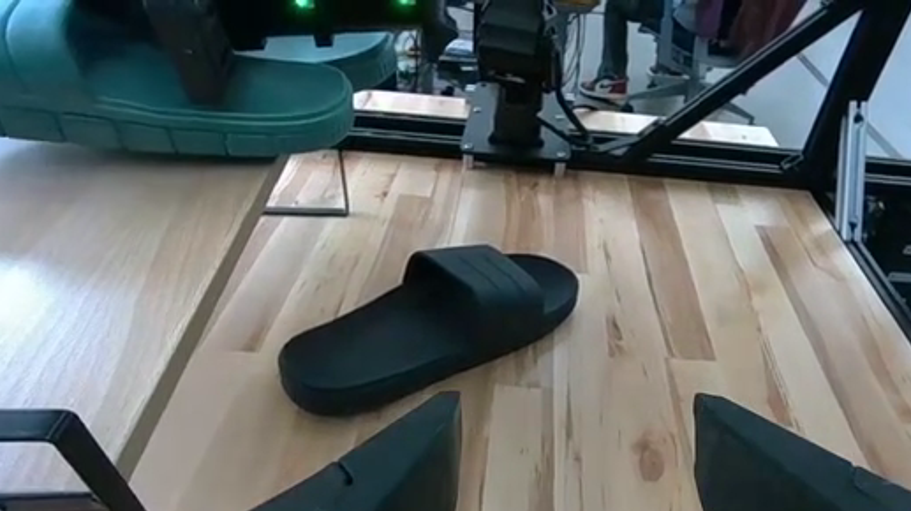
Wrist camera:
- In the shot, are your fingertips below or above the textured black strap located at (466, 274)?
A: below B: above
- A
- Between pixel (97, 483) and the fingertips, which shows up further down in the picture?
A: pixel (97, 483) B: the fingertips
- A
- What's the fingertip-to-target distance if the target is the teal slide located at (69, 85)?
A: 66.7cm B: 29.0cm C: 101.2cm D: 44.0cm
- B
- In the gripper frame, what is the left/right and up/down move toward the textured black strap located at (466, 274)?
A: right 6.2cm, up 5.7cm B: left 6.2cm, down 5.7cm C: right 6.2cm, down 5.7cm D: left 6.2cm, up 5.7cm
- B
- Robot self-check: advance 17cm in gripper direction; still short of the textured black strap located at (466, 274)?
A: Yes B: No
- A
